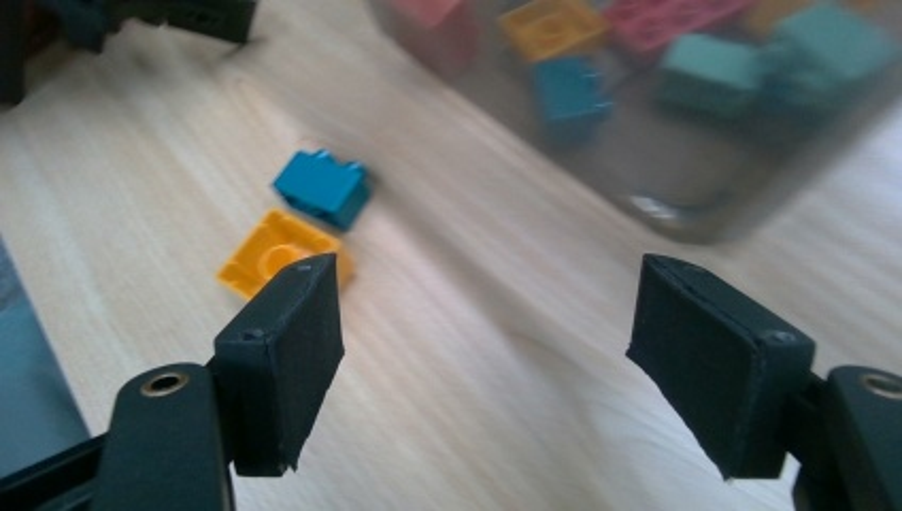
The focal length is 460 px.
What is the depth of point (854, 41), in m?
0.145
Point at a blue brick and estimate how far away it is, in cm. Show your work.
Location: (320, 186)
Edges: (289, 167), (363, 204)
Size in pixels = sqrt((363 - 289)^2 + (204 - 167)^2) = 83 px
Physical size: about 3.2 cm
Distance from the camera = focal length * physical size / size in pixels = 460 * 3.2 / 83 = 17.7 cm
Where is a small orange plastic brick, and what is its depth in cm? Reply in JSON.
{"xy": [286, 239], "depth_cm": 16.4}
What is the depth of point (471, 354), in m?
0.152
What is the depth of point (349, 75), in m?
0.220
